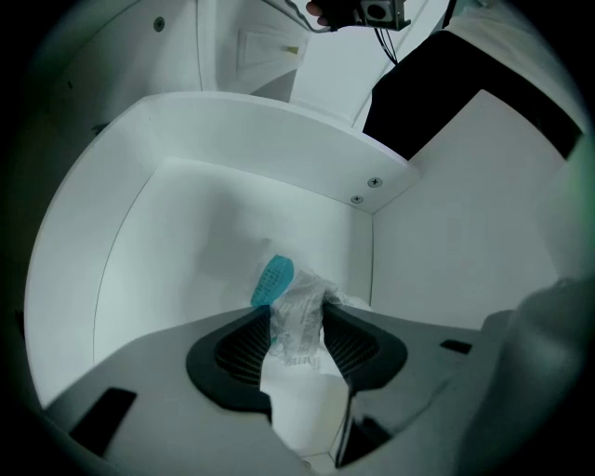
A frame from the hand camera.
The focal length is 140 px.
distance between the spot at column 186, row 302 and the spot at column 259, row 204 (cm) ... 15
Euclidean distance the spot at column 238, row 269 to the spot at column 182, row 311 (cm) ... 9
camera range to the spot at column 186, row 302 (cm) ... 13
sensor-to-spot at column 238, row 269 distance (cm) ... 16
